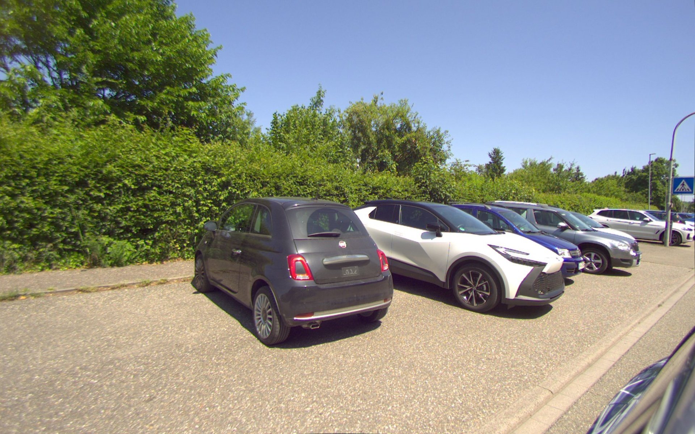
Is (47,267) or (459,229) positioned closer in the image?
(459,229)

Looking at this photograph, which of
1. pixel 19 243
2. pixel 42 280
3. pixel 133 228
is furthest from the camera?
pixel 133 228

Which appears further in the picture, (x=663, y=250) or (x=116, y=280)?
(x=663, y=250)

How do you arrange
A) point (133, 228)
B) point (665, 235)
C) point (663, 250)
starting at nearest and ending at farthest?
1. point (133, 228)
2. point (663, 250)
3. point (665, 235)

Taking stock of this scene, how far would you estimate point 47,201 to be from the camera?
6.20m

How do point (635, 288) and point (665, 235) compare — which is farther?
point (665, 235)

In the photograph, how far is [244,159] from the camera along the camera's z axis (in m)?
8.85

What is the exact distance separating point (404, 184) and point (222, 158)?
21.1 ft

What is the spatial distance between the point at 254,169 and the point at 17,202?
4326 mm

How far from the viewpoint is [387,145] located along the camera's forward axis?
56.5ft

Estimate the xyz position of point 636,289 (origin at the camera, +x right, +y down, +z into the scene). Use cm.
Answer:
(592, 150, 725)

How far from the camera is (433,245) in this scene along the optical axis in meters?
5.78

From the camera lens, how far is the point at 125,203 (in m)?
6.83

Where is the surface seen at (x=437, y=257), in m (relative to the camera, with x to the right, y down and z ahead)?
(1.51, 0.69, 5.74)

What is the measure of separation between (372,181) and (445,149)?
39.4ft

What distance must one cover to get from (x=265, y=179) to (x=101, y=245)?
3598mm

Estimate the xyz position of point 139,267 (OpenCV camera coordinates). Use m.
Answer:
(-3.78, 0.97, 6.67)

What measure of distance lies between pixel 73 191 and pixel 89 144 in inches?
36.4

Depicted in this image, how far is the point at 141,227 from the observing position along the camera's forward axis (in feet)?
23.4

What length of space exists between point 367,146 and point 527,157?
19.5 m

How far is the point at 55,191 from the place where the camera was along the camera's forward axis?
20.5ft

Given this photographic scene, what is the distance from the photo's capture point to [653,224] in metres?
18.2

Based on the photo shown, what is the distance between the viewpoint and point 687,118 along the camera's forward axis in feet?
54.3
